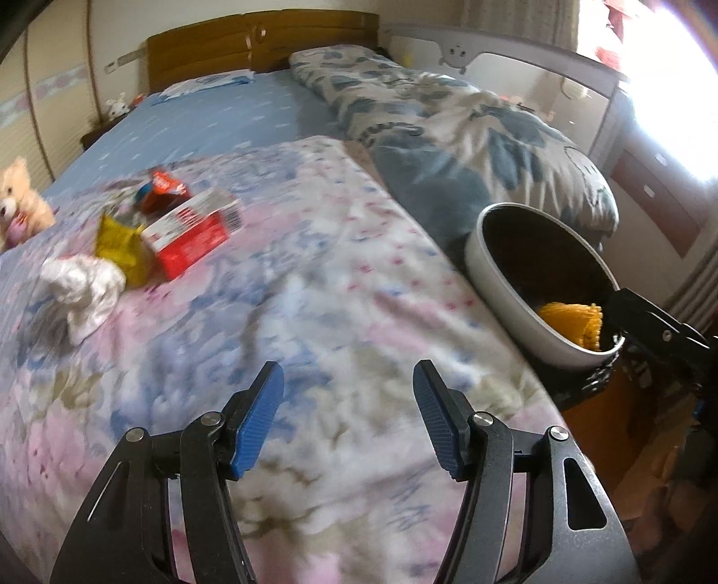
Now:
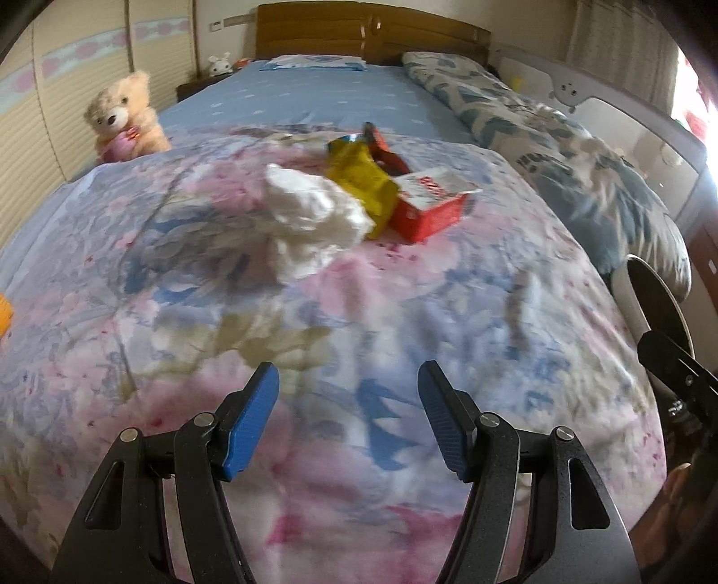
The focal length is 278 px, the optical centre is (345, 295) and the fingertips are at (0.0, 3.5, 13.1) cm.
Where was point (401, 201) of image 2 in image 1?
[148, 246]
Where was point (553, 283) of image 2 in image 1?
[327, 277]
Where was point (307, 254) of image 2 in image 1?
[84, 317]
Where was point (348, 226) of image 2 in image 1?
[95, 290]
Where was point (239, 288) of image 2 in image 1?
[64, 351]
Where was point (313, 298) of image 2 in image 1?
[96, 350]
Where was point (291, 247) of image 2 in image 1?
[77, 314]
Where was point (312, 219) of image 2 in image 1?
[75, 292]
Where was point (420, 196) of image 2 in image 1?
[169, 233]
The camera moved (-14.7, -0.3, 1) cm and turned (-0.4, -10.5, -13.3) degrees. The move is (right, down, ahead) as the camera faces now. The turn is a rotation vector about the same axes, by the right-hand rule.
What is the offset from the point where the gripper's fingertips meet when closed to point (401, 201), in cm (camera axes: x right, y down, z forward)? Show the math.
Same point in image 1: (148, 246)
Lens distortion: too large to triangulate
Estimated depth: about 19.0 cm
Right of the camera: about 4.0 cm
Down from the camera: about -6.8 cm
Offset = (right, down, depth) - fingertips = (4.0, -6.8, 19.0) - (0.0, 3.5, 13.1) = (4.0, -10.3, 5.9) cm
Between the fingers? no
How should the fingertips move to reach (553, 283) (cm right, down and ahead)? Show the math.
Same point in image 1: (327, 277)
Lens distortion: too large to triangulate
Estimated depth: about 18.8 cm
Right of the camera: about 17.7 cm
Down from the camera: about -1.0 cm
Offset = (right, down, depth) - fingertips = (17.7, -1.0, 18.8) - (0.0, 3.5, 13.1) = (17.7, -4.5, 5.7) cm
Between the fingers? no
